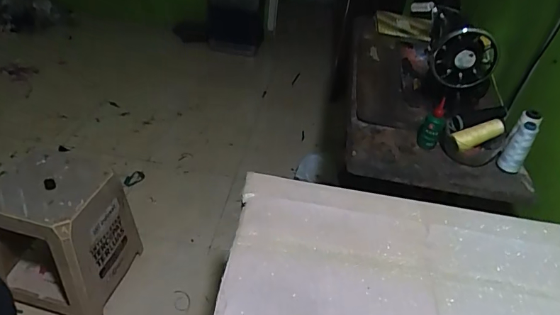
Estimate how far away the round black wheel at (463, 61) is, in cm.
93.5
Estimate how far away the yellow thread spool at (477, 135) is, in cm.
90.2
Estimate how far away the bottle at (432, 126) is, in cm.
91.8
